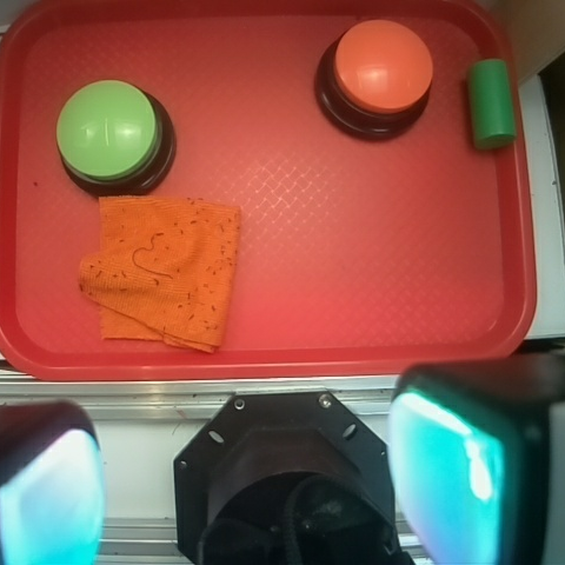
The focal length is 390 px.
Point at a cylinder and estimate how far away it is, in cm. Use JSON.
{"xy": [491, 102], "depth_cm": 27.5}
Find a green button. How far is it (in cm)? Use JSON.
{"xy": [111, 133], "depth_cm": 25.6}
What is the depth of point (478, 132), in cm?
28.3
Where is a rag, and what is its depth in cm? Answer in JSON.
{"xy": [164, 271], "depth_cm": 26.2}
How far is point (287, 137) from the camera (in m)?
0.29
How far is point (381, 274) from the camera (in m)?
0.29
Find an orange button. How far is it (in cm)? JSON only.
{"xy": [380, 71], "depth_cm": 25.7}
